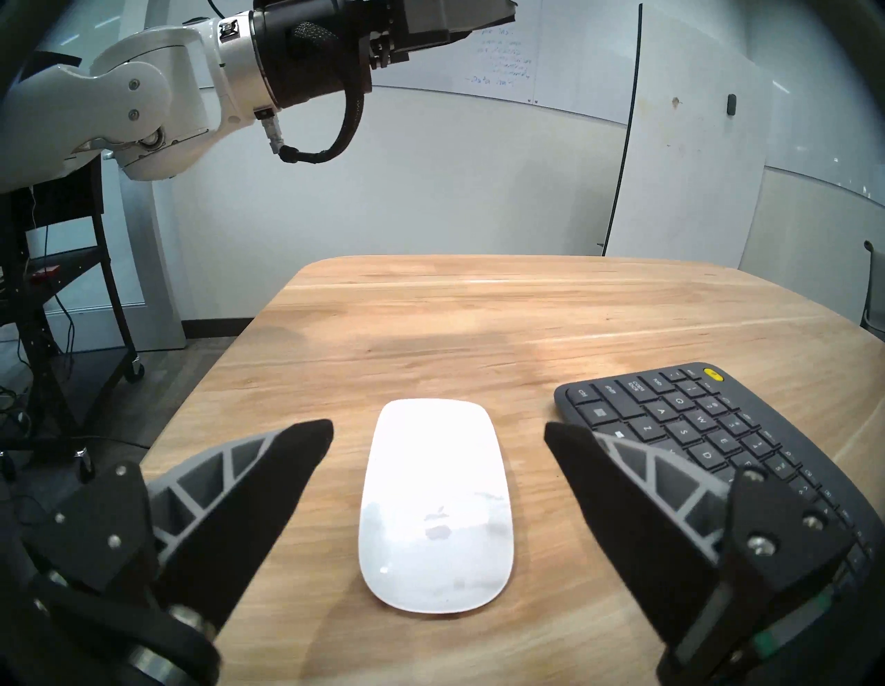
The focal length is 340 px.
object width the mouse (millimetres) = 59
